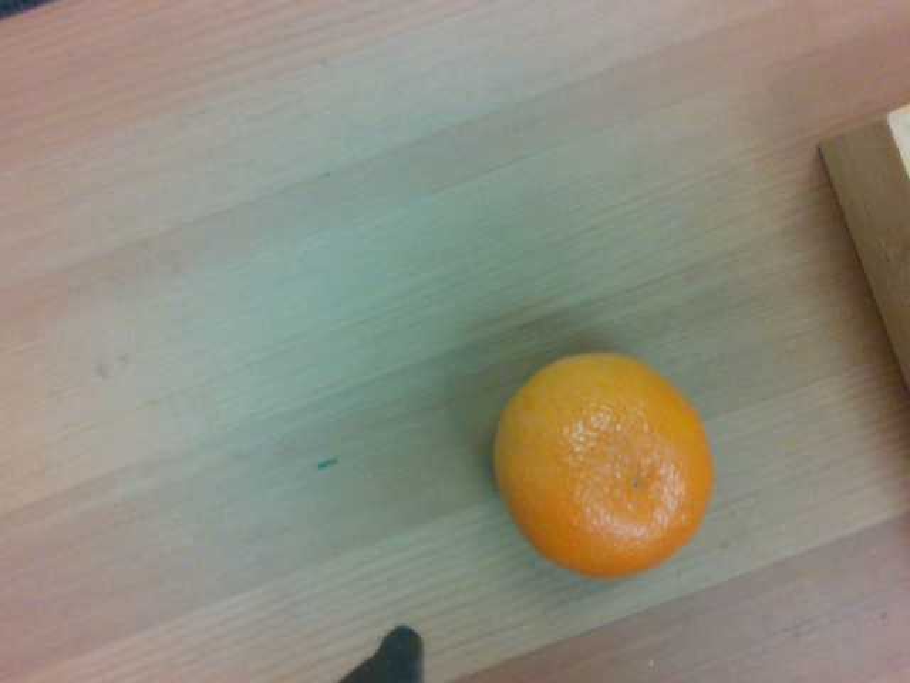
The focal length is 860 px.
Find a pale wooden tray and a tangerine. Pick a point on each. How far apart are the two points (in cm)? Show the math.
Pale wooden tray: at (870, 229), depth ≈ 22.1 cm
Tangerine: at (605, 464), depth ≈ 19.1 cm
Gap in the image plane ≈ 9.1 cm
Depth gap = 22.1 − 19.1 = 3.0 cm
Straight-line distance = √(gap in the image plane² + depth gap²) = √(9.1² + 3.0²) = 9.6 cm
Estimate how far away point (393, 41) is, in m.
0.228
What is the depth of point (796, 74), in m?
0.234
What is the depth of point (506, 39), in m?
0.229
